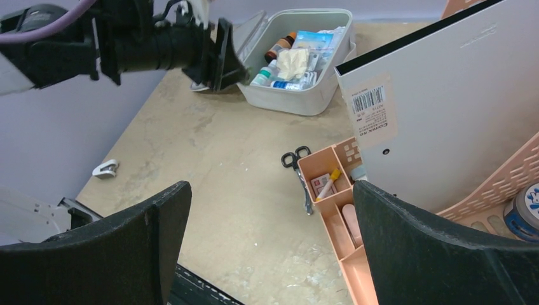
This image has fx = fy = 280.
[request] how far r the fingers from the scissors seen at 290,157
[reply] 432 millimetres
